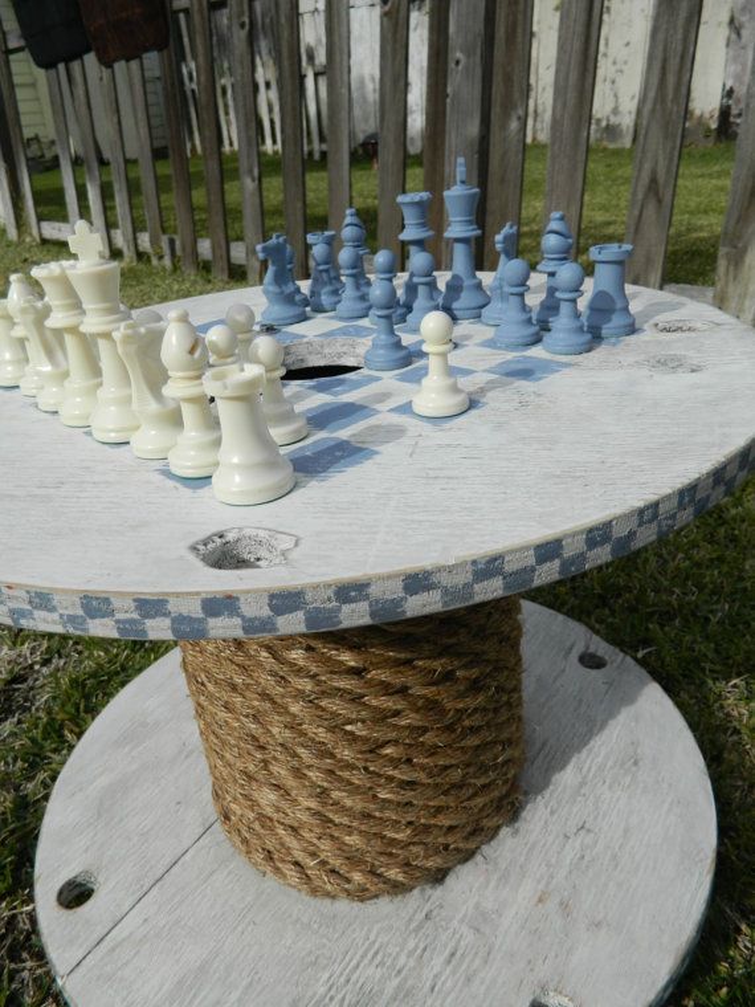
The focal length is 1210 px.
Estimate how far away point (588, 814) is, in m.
0.653
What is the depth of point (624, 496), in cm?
47.8
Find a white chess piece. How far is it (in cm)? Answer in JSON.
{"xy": [102, 326], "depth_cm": 56.2}
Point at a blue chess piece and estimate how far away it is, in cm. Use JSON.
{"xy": [462, 255], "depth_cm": 70.4}
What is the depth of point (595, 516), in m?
0.468
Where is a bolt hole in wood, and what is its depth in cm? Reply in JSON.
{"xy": [243, 549], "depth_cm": 46.9}
